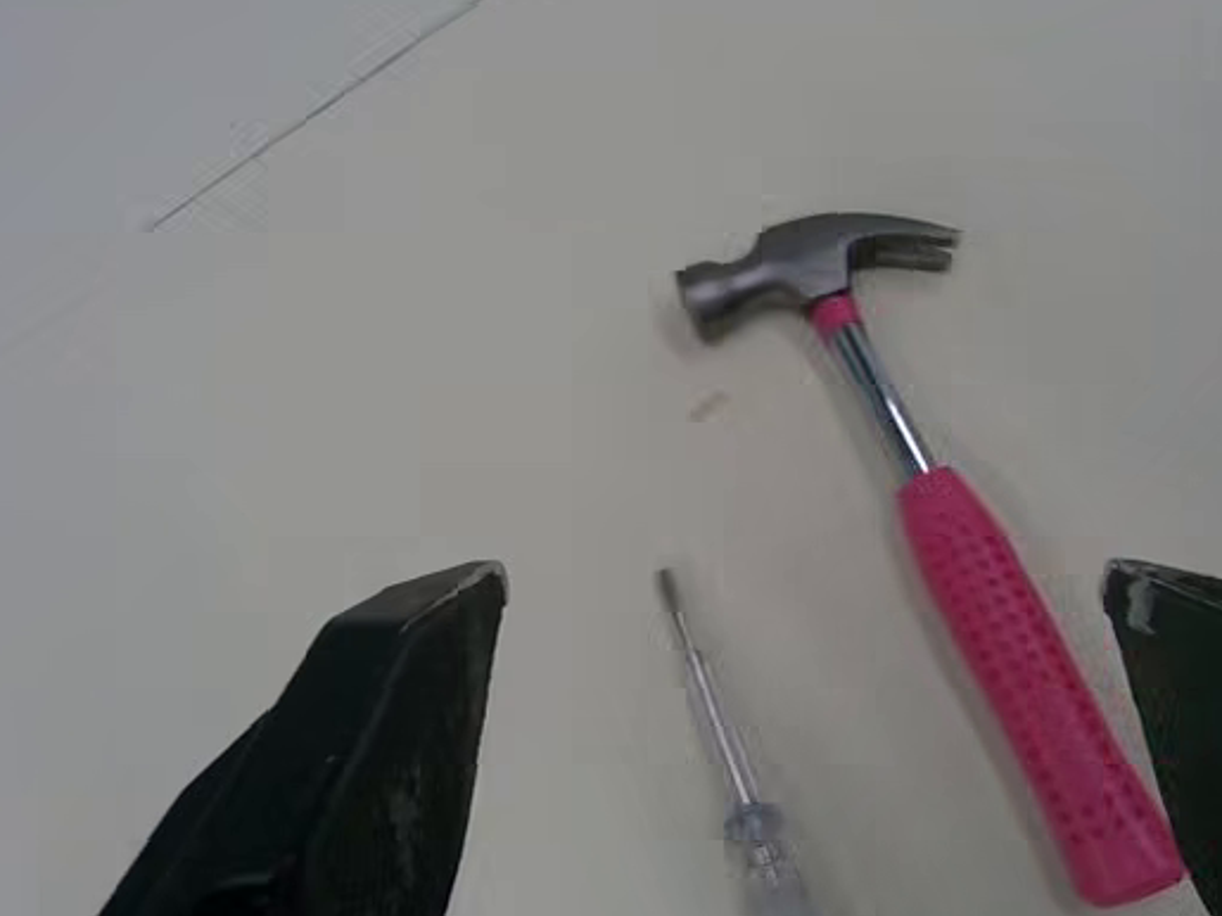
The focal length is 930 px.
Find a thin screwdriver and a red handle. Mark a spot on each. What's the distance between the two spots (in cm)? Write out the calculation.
Thin screwdriver: at (774, 876), depth ≈ 20.9 cm
Red handle: at (1111, 831), depth ≈ 19.7 cm
Difference across the image ≈ 7.3 cm
Depth difference = 20.9 - 19.7 = 1.2 cm
Distance = √(difference across the image² + depth difference²) = √(7.3² + 1.2²) = 7.4 cm
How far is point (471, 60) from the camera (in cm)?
31.3
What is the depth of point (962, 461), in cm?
24.2
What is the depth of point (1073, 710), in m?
0.208
